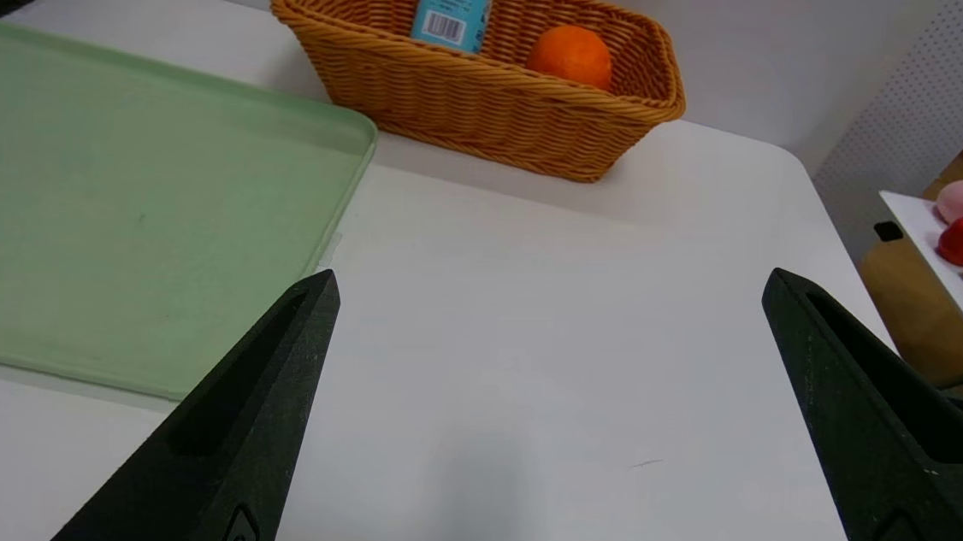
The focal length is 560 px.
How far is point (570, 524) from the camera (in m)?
0.26
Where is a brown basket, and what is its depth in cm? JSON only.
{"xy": [464, 101], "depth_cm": 40.1}
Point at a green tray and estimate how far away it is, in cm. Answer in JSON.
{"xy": [152, 178], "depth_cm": 35.0}
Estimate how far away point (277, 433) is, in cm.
9.4
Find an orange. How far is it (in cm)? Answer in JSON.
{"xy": [570, 56], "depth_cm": 43.3}
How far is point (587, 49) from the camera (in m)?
0.44
